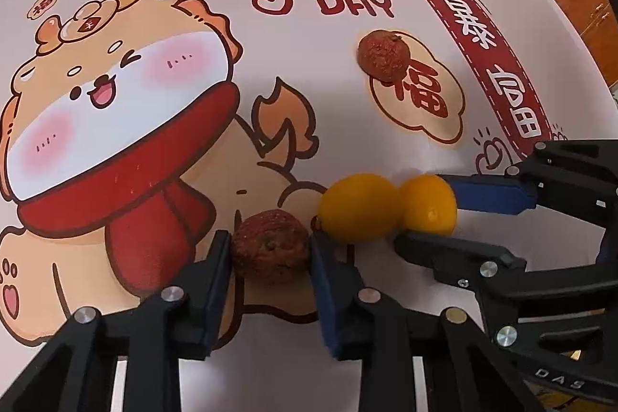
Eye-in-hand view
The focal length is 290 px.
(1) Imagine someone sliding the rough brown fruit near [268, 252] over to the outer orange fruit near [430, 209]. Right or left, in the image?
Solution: right
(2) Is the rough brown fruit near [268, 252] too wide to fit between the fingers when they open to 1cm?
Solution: yes
